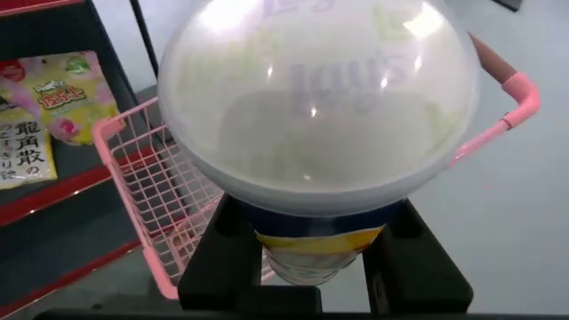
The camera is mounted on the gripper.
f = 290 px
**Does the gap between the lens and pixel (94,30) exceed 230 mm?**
Yep

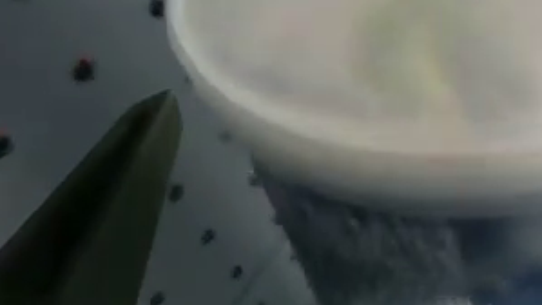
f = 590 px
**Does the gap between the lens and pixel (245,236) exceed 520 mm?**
Nope

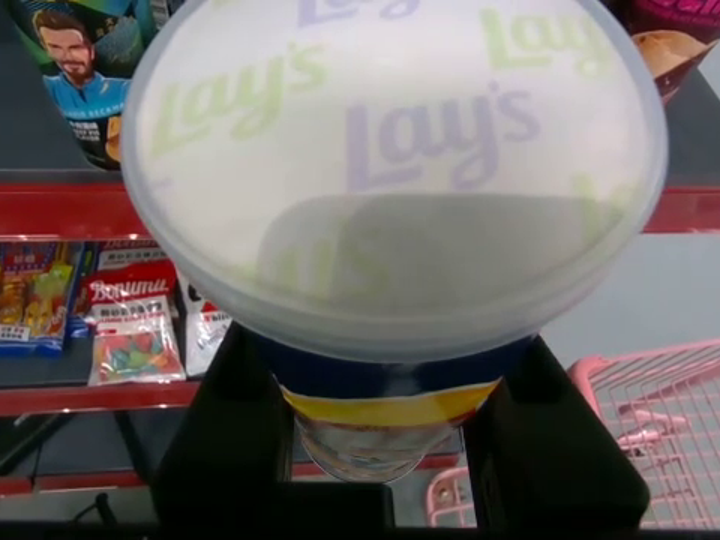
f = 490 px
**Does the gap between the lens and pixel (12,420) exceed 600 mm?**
Yep

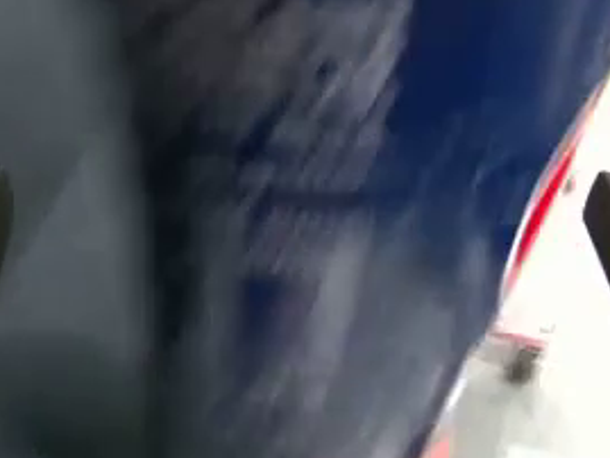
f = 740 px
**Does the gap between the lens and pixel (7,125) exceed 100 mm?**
Yep

